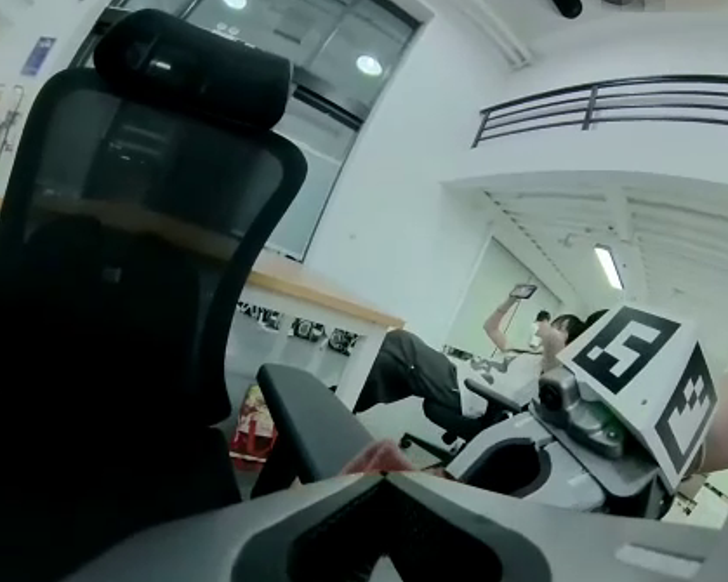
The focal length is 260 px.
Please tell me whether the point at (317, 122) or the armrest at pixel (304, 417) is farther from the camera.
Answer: point at (317, 122)
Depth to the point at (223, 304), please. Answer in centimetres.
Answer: 42
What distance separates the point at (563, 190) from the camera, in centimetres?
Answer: 239
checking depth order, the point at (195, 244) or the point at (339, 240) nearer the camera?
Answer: point at (195, 244)
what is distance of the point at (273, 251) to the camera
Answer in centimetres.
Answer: 302
